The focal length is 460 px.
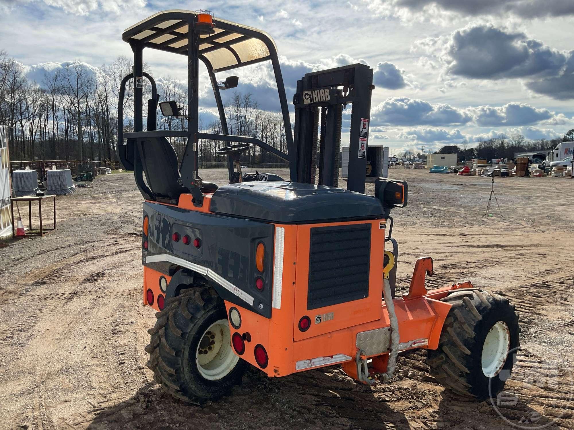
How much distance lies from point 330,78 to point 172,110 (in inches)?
64.1

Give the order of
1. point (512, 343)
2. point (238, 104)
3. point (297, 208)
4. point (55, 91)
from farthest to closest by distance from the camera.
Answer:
point (55, 91), point (238, 104), point (512, 343), point (297, 208)

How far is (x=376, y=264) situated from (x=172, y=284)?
5.62 feet

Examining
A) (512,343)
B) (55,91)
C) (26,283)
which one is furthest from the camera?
(55,91)

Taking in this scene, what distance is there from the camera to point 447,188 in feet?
93.0

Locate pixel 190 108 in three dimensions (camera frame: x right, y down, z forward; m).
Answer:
(-0.74, -0.82, 3.54)

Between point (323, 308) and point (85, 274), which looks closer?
point (323, 308)

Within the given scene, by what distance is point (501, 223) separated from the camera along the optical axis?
14.5 m

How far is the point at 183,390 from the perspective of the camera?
135 inches

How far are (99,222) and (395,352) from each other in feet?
40.4

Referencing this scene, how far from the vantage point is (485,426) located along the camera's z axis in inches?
142

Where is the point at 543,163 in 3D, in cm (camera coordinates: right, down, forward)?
(3093, -626, 5550)

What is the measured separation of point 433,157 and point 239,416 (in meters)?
78.9

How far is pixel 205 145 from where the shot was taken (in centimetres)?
618

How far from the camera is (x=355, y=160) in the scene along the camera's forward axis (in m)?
4.17

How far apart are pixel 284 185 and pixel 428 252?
7.10 metres

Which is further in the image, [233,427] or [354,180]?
[354,180]

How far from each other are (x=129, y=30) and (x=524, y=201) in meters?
20.2

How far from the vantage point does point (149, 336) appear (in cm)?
528

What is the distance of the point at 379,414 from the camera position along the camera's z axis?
370cm

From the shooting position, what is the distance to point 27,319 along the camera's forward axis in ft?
19.3

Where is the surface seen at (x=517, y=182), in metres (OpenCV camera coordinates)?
(16.85, -2.36, 33.59)

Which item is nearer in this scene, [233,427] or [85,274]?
[233,427]
